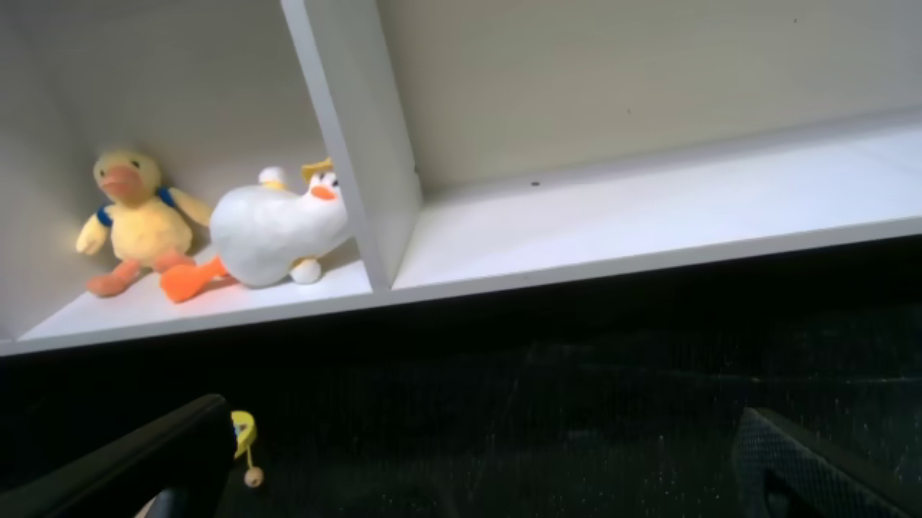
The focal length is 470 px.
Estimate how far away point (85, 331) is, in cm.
36.6
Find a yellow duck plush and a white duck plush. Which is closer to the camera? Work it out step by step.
Yellow duck plush: at (151, 232), depth: about 43.0 cm
White duck plush: at (280, 229), depth: about 34.0 cm
Depths: 34.0 < 43.0
Closer to the camera: white duck plush
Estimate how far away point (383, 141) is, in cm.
36.8
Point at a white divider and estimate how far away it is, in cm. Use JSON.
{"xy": [334, 26], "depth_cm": 29.2}
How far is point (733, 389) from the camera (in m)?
0.305
